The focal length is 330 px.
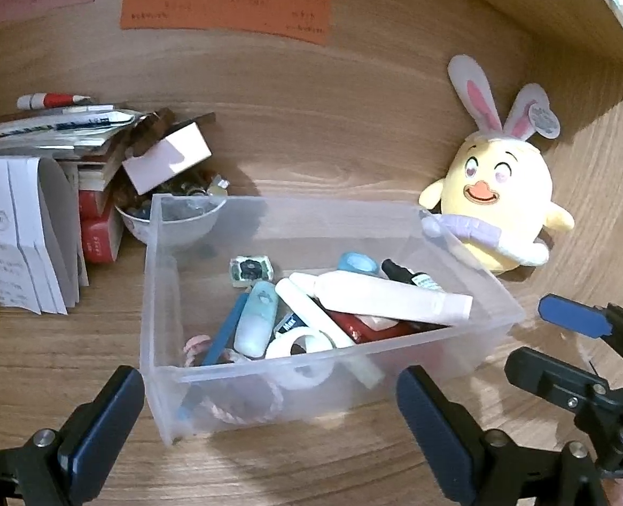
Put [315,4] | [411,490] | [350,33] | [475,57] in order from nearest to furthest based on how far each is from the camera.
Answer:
[411,490]
[315,4]
[350,33]
[475,57]

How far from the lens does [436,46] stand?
0.333 metres

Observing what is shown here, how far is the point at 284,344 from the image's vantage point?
193mm

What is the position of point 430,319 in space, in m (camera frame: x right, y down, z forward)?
(0.080, 0.042, 0.206)

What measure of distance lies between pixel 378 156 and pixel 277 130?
0.135 metres

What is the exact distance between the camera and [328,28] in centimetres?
29.2

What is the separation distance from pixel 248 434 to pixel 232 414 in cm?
3.1

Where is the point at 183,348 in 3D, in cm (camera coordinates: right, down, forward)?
(-8.2, 6.2, 19.5)

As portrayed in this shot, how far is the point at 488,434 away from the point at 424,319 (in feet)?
0.468

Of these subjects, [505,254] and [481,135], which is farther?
[481,135]

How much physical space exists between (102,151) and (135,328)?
13.6 cm

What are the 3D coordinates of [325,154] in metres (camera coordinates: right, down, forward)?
(0.019, -0.117, 0.379)

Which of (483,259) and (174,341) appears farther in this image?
(483,259)

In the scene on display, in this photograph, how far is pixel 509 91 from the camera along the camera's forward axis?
15.40 inches

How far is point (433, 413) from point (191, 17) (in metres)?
0.351

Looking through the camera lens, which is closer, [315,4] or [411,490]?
[411,490]

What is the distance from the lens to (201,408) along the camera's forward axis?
0.454 ft

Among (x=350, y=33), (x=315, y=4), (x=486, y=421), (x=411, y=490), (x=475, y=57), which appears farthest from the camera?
(x=475, y=57)

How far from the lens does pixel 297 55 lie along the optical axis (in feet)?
0.990

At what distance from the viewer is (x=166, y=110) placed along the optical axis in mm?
258

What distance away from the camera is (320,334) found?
0.207 metres

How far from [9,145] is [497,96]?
1.850 feet

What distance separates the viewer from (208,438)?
164 millimetres
